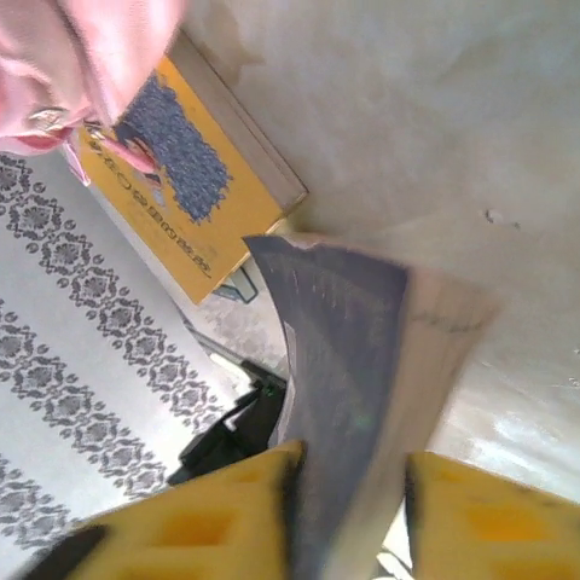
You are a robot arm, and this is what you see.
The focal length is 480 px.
Is the claw hovering to the left of the bag located at (50,67)?
(A) Yes
(B) No
Answer: (B) No
In the wrist camera image, which vertical direction is the book located at (221,186) from the bag located at (50,67)? Pick down or up.
(A) up
(B) down
Answer: (B) down
Seen from the wrist camera, is moving the book located at (221,186) toward the bag located at (50,67) a move to the right or to the left?
(A) left
(B) right
Answer: (A) left
